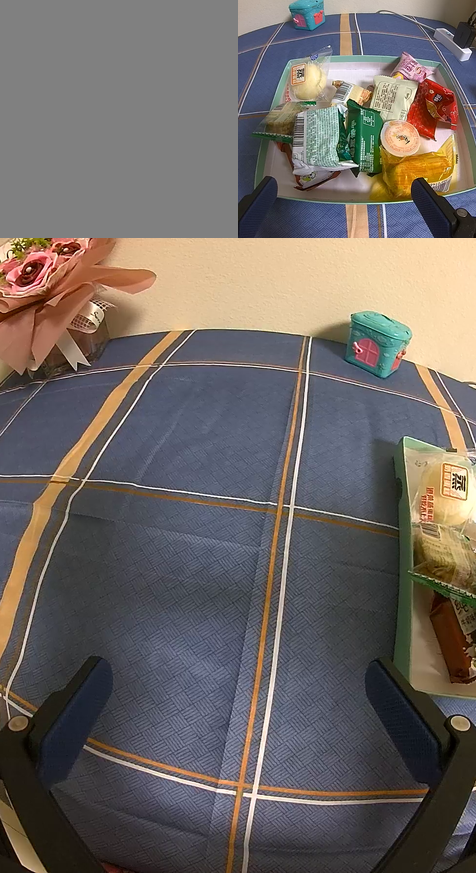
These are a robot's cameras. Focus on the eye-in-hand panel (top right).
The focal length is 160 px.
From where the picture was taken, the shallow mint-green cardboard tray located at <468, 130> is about 0.185 meters away.
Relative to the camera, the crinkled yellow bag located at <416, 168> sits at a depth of 0.147 meters.
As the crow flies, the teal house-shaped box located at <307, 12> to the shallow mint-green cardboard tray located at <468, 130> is 0.430 meters.
